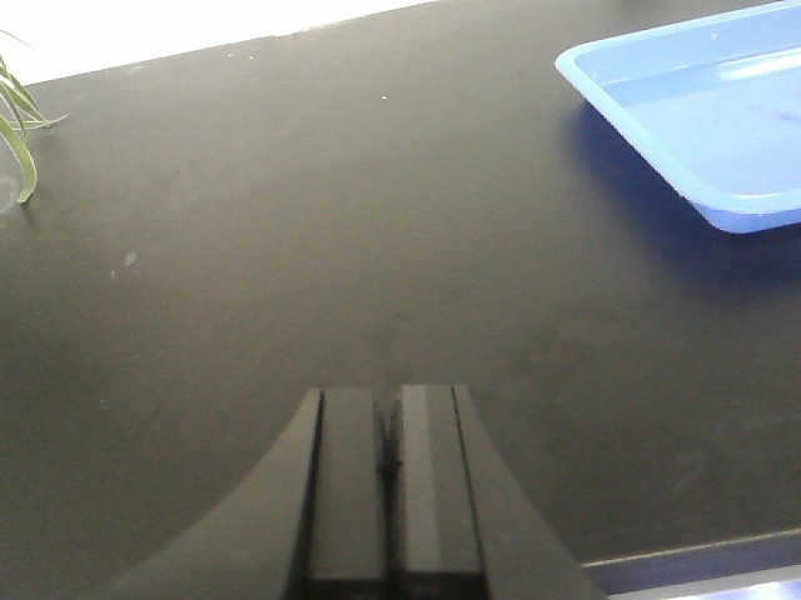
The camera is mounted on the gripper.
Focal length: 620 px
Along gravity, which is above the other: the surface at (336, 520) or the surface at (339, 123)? The surface at (336, 520)
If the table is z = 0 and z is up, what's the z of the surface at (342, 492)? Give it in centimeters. 14.3 cm
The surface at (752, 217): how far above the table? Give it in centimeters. 2.5 cm
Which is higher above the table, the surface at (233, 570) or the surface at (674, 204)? The surface at (233, 570)
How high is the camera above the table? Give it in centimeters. 21.7 cm
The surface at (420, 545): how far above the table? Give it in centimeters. 14.6 cm
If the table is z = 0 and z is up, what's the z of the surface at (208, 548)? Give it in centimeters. 15.6 cm
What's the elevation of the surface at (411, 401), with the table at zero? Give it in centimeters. 13.7 cm
